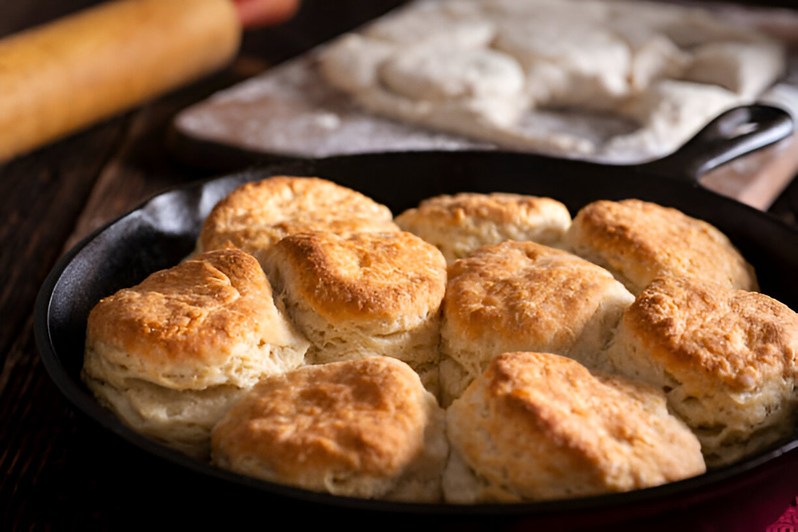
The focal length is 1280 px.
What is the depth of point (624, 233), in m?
0.469
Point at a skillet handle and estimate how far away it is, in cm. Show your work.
Pixel: (724, 141)
Edges: (647, 171), (787, 114)
Size in the image = sqrt((787 - 647)**2 + (171 - 114)**2) = 151 px
True size ~ 6.5 cm
Distance = focal length * true size / size in the image = 1280 * 6.5 / 151 = 55.1 cm
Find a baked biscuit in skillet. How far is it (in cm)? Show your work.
Pixel: (560, 434)
Edges: (448, 431), (694, 436)
Size in the image = sqrt((694 - 448)**2 + (436 - 431)**2) = 246 px
True size ~ 7.2 cm
Distance = focal length * true size / size in the image = 1280 * 7.2 / 246 = 37.5 cm
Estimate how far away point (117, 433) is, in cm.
36.8
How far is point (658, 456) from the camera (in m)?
0.371
